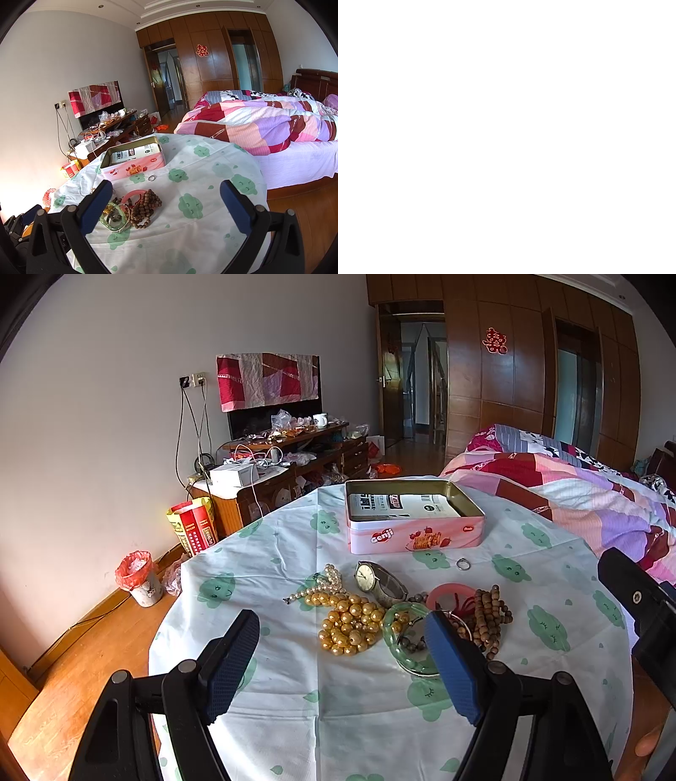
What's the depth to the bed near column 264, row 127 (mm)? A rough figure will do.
496
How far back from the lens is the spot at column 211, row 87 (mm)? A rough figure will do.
2716
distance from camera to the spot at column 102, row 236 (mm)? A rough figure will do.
181
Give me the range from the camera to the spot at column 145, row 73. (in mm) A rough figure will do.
2920
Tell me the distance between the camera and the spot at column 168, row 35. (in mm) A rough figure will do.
2387
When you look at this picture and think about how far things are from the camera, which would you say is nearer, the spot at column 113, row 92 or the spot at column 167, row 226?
spot at column 167, row 226
